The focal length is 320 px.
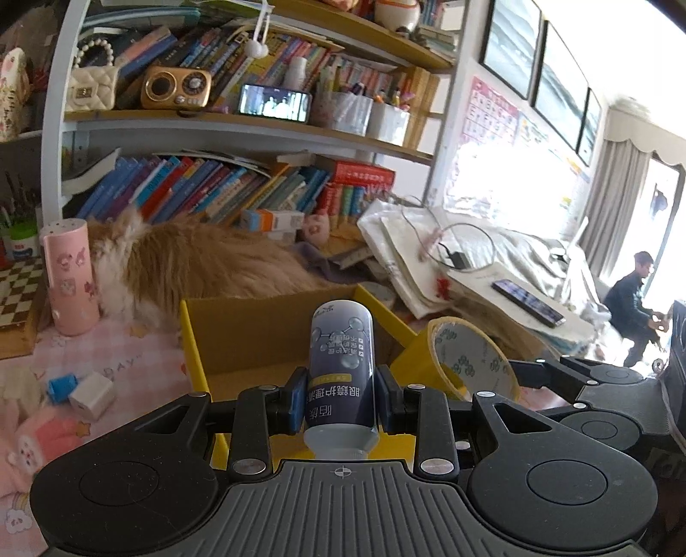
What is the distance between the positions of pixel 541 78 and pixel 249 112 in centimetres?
179.9

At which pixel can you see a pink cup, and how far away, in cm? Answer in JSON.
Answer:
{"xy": [71, 274], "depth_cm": 32.2}

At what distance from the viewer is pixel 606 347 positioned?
4.975ft

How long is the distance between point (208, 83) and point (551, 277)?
79.26 inches

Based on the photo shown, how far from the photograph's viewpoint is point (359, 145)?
29.46 inches

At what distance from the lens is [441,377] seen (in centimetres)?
15.8

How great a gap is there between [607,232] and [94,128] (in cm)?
391.5

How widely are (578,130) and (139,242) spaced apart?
2.872 m

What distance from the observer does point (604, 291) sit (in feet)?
7.500

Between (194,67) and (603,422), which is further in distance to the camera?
(194,67)

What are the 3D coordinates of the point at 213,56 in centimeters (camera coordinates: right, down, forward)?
(-26.9, -48.8, 47.9)

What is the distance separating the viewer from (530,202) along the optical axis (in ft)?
5.894

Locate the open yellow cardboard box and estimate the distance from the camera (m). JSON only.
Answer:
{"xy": [257, 338], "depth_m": 0.383}

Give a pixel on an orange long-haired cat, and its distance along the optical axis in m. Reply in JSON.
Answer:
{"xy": [206, 266], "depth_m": 0.440}

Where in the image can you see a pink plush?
(38, 436)

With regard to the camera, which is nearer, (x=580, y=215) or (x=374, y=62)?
(x=374, y=62)

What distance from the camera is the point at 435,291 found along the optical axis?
0.641 meters

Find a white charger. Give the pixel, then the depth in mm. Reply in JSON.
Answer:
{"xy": [92, 393], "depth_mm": 261}

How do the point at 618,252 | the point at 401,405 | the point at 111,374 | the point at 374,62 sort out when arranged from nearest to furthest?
the point at 401,405 → the point at 111,374 → the point at 374,62 → the point at 618,252

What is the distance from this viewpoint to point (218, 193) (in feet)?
2.092

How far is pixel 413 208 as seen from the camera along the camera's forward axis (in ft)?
2.698

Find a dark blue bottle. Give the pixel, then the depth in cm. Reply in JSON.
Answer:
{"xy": [341, 368], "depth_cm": 12.5}

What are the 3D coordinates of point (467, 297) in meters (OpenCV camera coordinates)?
(0.230, 0.004, 0.574)
